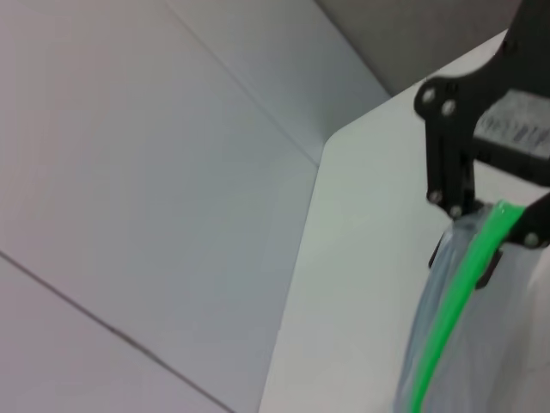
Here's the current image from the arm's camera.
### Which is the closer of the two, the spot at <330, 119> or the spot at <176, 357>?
The spot at <176, 357>

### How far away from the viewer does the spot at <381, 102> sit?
921 millimetres

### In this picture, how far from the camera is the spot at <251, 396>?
496 millimetres

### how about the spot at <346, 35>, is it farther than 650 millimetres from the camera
Yes

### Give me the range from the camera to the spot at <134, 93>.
509 millimetres

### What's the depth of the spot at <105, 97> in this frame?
482 millimetres

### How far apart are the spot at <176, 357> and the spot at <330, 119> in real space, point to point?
448 millimetres

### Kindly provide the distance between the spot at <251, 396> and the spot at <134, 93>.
310 millimetres

